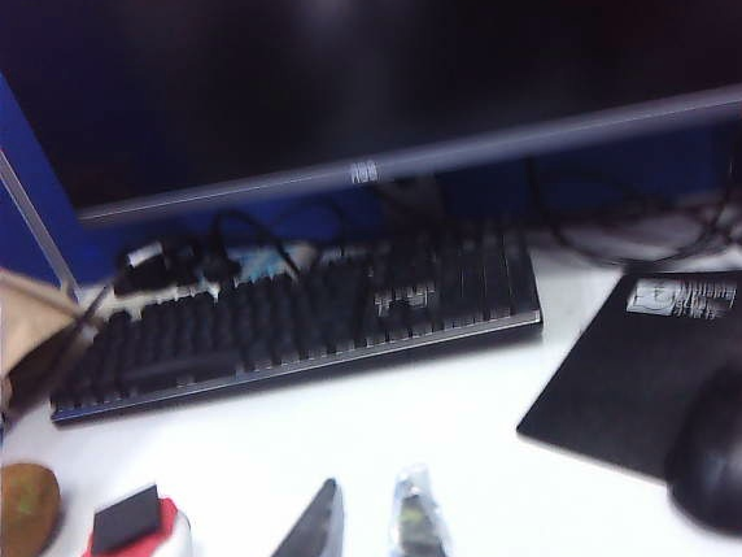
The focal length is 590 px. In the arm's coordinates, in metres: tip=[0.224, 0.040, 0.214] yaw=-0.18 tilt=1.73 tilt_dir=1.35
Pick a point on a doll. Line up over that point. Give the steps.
Doll: pixel (136, 532)
Going straight down, the gripper lands: below the image
Error right in the image ≈ -0.187 m
Error up in the image ≈ 0.156 m
Image right, in the arm's axes = (cos(yaw), sin(yaw)) = (cos(-0.18), sin(-0.18)) = (0.984, -0.179)
Image up, in the arm's axes = (-sin(yaw), cos(yaw)) = (0.179, 0.984)
Move = error right * image right + error up * image up = -0.187 * (0.984, -0.179) + 0.156 * (0.179, 0.984) = (-0.156, 0.187) m
Target = tip + move = (0.224, 0.040) + (-0.156, 0.187) = (0.068, 0.227) m
Length of the move = sqrt((-0.156)^2 + 0.187^2) = 0.244 m
Lined up before moving (within 0.02 m)? 0.244 >= 0.02, so no
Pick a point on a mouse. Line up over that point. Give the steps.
Mouse: pixel (740, 465)
Going straight down, the gripper lands: below the image
Error right in the image ≈ 0.119 m
Error up in the image ≈ 0.153 m
Image right, in the arm's axes = (cos(yaw), sin(yaw)) = (cos(-0.18), sin(-0.18)) = (0.984, -0.179)
Image up, in the arm's axes = (-sin(yaw), cos(yaw)) = (0.179, 0.984)
Move = error right * image right + error up * image up = 0.119 * (0.984, -0.179) + 0.153 * (0.179, 0.984) = (0.144, 0.129) m
Target = tip + move = (0.224, 0.040) + (0.144, 0.129) = (0.368, 0.169) m
Length of the move = sqrt(0.144^2 + 0.129^2) = 0.193 m
Lined up before moving (within 0.02 m)? 0.193 >= 0.02, so no
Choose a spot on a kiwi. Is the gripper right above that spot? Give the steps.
Kiwi: pixel (26, 509)
Going straight down, the gripper lands: below the image
Error right in the image ≈ -0.302 m
Error up in the image ≈ 0.210 m
Image right, in the arm's axes = (cos(yaw), sin(yaw)) = (cos(-0.18), sin(-0.18)) = (0.984, -0.179)
Image up, in the arm's axes = (-sin(yaw), cos(yaw)) = (0.179, 0.984)
Move = error right * image right + error up * image up = -0.302 * (0.984, -0.179) + 0.210 * (0.179, 0.984) = (-0.260, 0.261) m
Target = tip + move = (0.224, 0.040) + (-0.260, 0.261) = (-0.036, 0.301) m
Length of the move = sqrt((-0.260)^2 + 0.261^2) = 0.368 m
Lined up (within 0.02 m)? 0.368 >= 0.02, so no
